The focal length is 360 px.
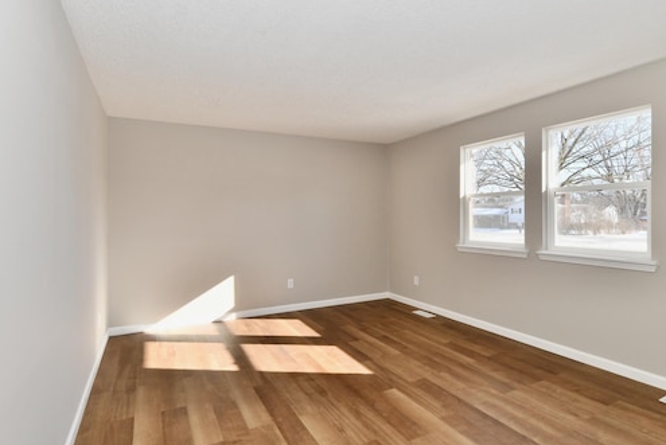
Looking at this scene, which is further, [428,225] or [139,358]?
[428,225]

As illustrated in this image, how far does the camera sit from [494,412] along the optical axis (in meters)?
2.36

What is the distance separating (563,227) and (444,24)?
227cm

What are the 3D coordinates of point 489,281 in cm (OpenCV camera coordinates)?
(170, 64, 396)

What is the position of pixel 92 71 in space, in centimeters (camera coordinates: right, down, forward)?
(-182, -114, 269)

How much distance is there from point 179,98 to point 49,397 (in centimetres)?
259

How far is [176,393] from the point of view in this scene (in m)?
2.60

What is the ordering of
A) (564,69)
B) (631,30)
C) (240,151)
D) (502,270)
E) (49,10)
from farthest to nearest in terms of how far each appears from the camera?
(240,151) → (502,270) → (564,69) → (631,30) → (49,10)

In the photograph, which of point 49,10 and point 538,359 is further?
point 538,359

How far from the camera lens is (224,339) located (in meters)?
3.74

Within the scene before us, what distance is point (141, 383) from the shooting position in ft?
8.98

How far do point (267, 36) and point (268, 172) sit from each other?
8.38 feet

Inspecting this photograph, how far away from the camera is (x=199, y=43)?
89.7 inches

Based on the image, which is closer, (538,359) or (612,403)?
(612,403)

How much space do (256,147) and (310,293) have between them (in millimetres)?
2092

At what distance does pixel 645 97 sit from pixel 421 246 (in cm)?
276

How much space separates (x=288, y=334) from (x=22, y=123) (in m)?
3.09

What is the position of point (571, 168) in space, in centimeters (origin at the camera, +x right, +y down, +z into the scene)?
(214, -48, 327)

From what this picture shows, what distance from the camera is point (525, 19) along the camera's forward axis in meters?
2.06

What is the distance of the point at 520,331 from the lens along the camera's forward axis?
11.9ft

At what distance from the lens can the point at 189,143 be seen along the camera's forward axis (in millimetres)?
4215

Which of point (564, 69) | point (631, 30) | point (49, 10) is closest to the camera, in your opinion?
point (49, 10)

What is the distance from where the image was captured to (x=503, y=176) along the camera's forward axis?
3933mm
